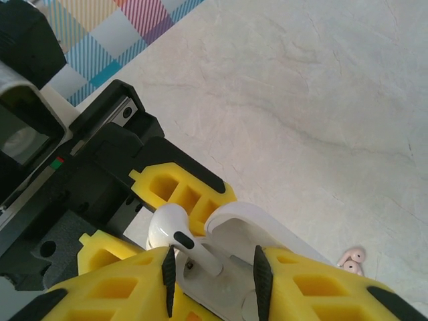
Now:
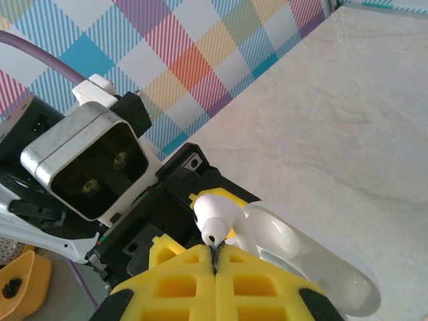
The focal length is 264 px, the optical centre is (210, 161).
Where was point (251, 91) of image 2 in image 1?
[196, 16]
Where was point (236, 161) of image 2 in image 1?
[176, 98]
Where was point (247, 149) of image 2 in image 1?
[189, 85]
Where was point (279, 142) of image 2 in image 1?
[225, 78]
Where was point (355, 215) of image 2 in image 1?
[296, 159]
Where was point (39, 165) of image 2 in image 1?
out of view
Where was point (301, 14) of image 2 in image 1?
out of view
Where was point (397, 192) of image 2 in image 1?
[337, 137]
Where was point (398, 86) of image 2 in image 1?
[351, 24]
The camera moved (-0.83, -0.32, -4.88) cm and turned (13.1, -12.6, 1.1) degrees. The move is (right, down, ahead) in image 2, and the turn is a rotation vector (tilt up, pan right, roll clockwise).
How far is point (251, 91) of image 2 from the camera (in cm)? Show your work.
Match in image 1: (196, 16)
Lens distortion: small
Without the rotation = (196, 16) rotated by (-13.1, 12.6, -1.1) degrees = (251, 86)
Disparity in y = 86 - 91 = -5 px, too small to triangulate
Depth: about 68.3 cm
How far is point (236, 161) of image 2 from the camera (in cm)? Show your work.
Match in image 1: (176, 98)
Lens distortion: small
Without the rotation = (176, 98) rotated by (-13.1, 12.6, -1.1) degrees = (234, 160)
Disparity in x = 234 - 236 = -2 px, too small to triangulate
Depth: about 58.1 cm
